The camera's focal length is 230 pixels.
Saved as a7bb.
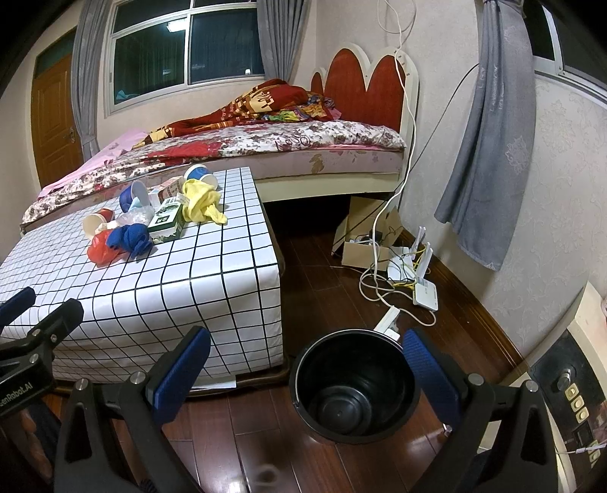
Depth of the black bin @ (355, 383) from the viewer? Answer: 53.8cm
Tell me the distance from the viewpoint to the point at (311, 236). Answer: 116.8cm
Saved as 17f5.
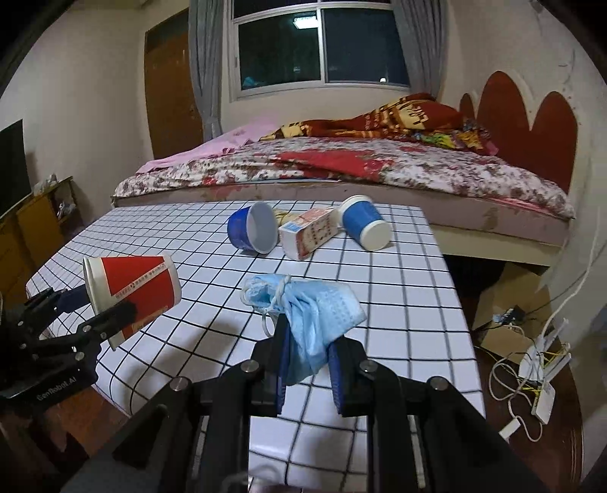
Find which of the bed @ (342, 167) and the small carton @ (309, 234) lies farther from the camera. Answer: the bed
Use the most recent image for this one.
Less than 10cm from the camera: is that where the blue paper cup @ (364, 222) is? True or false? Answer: false
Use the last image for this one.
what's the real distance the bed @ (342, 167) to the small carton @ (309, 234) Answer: 31.3cm
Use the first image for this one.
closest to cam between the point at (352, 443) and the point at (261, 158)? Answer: the point at (352, 443)
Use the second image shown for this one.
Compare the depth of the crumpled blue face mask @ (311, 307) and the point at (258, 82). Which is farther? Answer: the point at (258, 82)
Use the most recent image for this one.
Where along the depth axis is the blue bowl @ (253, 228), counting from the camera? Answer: 34.3cm
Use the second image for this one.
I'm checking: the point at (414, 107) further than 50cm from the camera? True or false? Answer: true
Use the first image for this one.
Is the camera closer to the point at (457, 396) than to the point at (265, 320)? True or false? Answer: true
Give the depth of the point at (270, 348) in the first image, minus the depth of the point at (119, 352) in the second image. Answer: 20.3cm
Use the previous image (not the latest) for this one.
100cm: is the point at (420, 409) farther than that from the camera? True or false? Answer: false
